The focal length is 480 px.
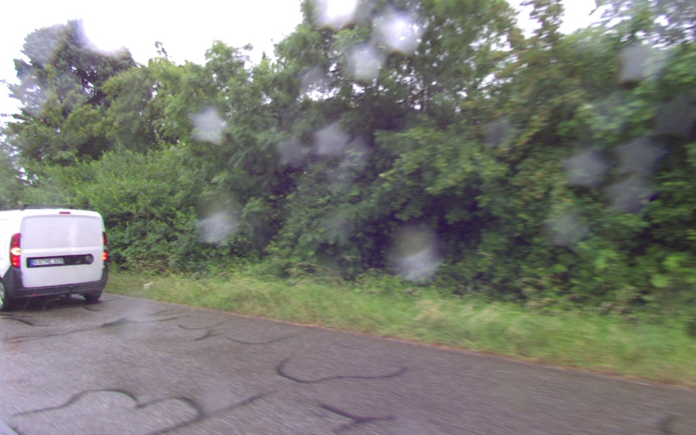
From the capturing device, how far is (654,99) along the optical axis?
22.3ft

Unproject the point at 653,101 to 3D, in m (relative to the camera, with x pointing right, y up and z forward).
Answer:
(4.04, 1.49, 6.47)

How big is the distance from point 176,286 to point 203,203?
7.74 ft

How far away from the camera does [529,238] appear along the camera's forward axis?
7729 mm

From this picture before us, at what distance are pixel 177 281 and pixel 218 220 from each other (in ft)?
5.49

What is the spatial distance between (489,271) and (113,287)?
315 inches

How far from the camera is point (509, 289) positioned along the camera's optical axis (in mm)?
7887

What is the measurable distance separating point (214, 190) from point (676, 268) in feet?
27.8

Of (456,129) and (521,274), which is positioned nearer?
(521,274)

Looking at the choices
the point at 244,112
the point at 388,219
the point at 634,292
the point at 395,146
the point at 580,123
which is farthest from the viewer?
the point at 388,219

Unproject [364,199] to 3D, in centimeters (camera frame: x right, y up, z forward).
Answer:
(30, 33, 906)

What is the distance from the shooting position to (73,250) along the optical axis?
28.4 ft

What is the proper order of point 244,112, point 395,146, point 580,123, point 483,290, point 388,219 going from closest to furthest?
point 580,123, point 483,290, point 395,146, point 244,112, point 388,219

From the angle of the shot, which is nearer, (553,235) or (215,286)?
(553,235)

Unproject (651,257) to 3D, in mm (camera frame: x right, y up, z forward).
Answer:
(4767, -607, 7691)

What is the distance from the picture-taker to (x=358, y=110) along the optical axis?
9.14 metres

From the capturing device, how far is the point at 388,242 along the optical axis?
10.4 meters

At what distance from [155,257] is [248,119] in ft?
14.2

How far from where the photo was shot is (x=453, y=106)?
8642 millimetres

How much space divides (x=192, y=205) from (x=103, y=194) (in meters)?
3.53

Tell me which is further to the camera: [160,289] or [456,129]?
[160,289]

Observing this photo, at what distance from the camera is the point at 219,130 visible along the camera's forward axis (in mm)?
12694

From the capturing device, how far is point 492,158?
6966 mm
